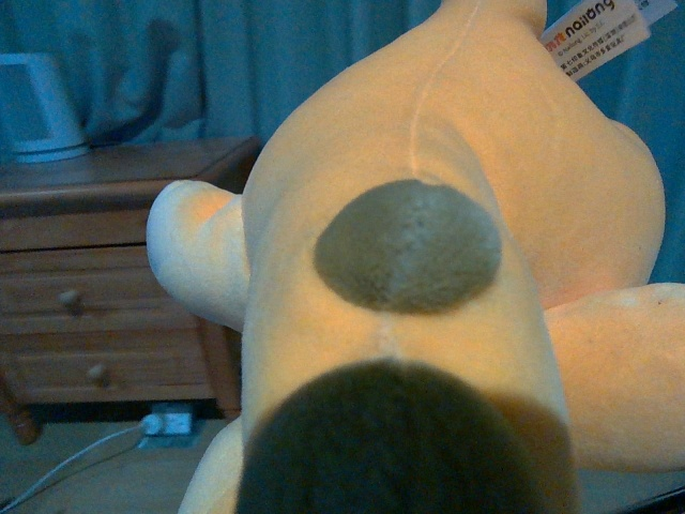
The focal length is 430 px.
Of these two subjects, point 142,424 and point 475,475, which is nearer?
point 475,475

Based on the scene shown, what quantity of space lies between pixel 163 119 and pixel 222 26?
22.1 cm

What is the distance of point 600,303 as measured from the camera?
0.098 meters

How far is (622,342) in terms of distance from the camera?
92 millimetres

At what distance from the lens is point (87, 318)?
726 millimetres

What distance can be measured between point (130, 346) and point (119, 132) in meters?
0.445

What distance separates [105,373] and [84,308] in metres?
0.142

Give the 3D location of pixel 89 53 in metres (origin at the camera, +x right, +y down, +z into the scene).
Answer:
(-0.487, -0.401, 0.811)

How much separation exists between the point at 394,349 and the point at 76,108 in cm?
99.4

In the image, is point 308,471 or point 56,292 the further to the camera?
point 56,292

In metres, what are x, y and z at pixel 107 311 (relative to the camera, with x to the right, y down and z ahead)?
(-0.399, 0.084, 0.717)

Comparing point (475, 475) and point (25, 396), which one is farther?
point (25, 396)

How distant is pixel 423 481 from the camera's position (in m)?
0.071

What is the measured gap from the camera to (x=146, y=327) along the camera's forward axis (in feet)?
2.394

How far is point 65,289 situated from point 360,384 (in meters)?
0.774

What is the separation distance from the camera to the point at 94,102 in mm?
848

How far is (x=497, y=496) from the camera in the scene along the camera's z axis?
7.3cm

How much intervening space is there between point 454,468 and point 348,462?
18 mm

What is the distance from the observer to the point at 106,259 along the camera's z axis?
67.2 cm

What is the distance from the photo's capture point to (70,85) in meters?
0.830

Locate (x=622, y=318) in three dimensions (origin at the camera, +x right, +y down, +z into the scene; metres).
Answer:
(0.063, 0.013, 0.094)
